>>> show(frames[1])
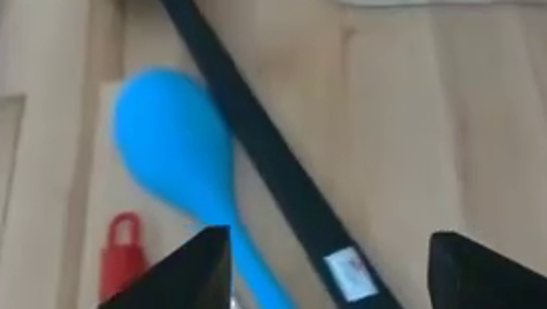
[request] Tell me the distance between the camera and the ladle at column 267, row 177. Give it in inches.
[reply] 12.0
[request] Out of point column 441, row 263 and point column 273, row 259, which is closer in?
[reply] point column 441, row 263
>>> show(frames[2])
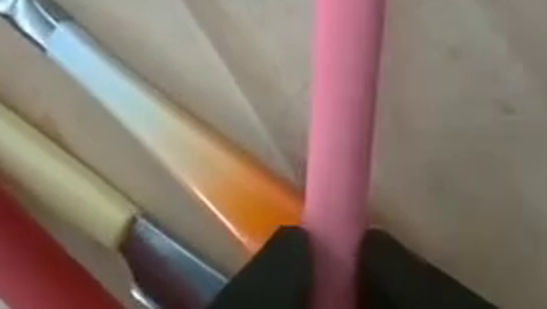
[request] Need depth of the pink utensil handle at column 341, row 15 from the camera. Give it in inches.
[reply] 4.7
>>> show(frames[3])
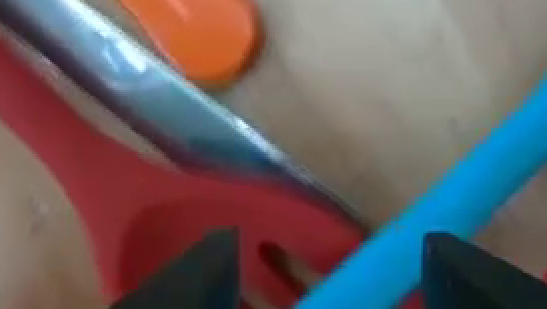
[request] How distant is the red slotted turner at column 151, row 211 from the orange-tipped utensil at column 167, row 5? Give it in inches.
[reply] 1.8
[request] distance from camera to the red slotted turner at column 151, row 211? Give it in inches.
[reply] 5.3
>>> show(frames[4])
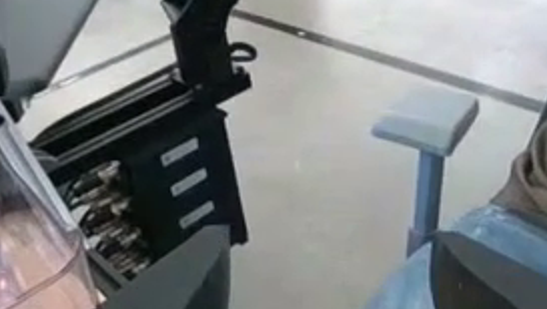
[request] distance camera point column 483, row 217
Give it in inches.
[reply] 27.3
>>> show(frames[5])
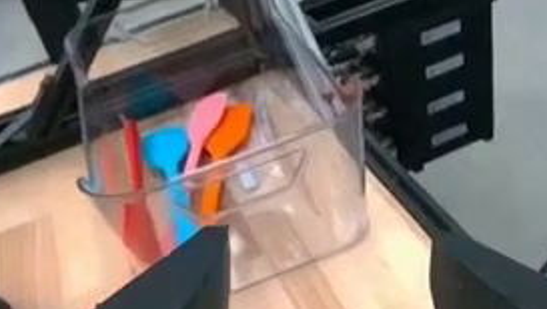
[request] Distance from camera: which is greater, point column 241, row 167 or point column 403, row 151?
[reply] point column 403, row 151
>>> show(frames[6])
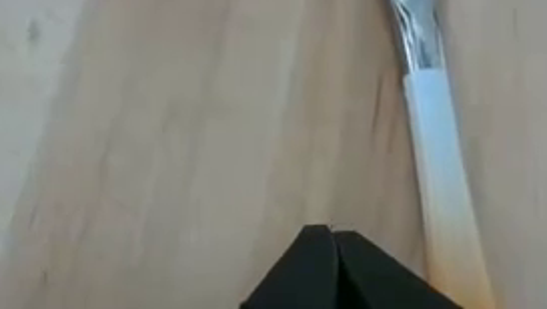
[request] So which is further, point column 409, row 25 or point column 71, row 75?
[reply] point column 409, row 25
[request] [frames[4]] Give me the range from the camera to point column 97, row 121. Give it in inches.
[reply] 26.9
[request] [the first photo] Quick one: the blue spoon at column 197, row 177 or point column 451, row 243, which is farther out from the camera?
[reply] blue spoon at column 197, row 177
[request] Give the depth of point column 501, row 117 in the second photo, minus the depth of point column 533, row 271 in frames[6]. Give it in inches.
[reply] -1.4
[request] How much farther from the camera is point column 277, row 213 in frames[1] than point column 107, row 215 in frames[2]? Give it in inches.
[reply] 6.4
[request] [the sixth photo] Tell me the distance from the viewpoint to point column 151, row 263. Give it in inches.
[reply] 4.9
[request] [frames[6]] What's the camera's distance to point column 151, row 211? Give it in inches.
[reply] 5.0
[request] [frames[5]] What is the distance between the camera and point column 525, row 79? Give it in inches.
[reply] 78.0
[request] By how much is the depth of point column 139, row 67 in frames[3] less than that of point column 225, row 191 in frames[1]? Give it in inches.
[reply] 6.4
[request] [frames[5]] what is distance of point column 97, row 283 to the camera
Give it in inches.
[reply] 17.5
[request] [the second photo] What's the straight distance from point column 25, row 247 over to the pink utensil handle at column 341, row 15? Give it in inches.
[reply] 3.1
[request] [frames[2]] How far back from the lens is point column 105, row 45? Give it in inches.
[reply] 5.7
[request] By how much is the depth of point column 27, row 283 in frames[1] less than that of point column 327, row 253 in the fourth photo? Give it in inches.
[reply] 53.1
